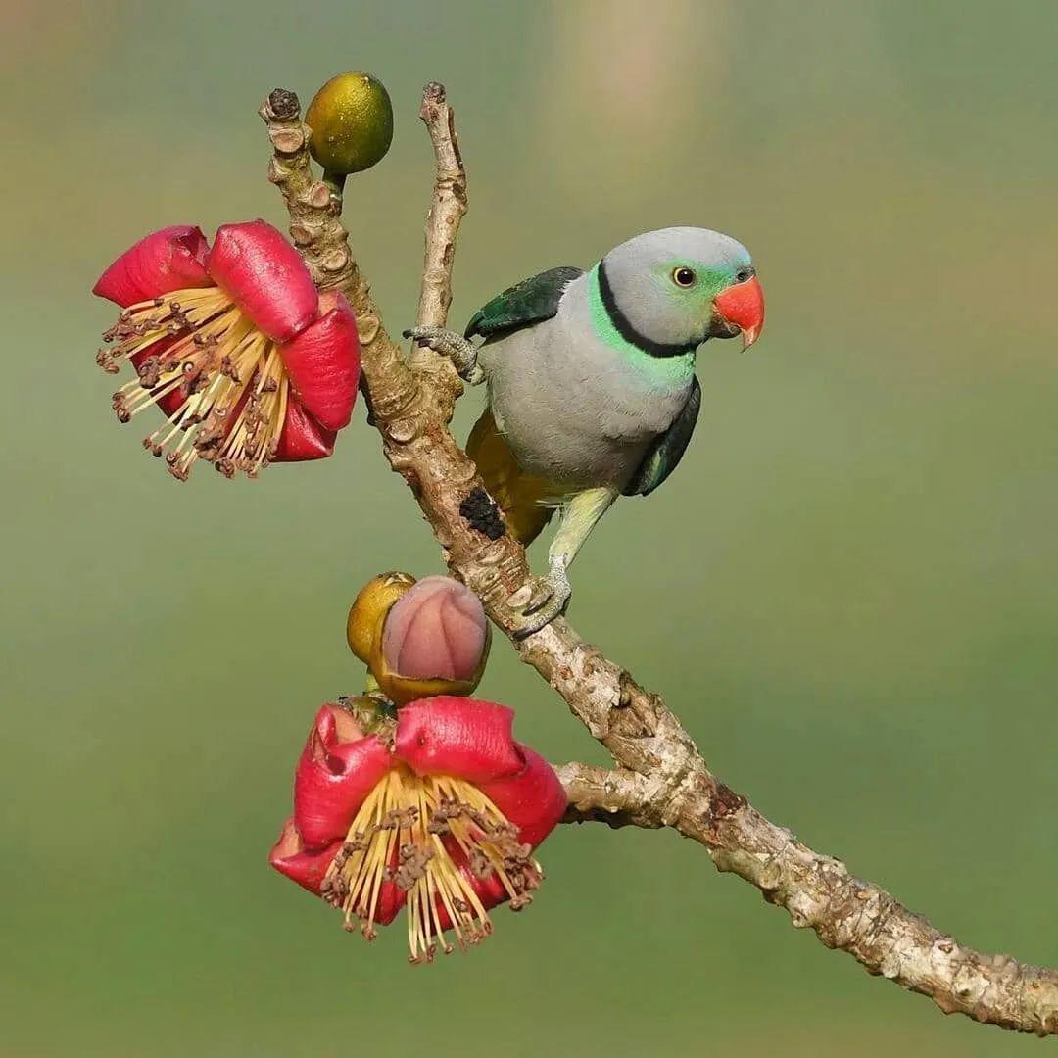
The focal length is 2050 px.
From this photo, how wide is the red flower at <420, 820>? 85 millimeters
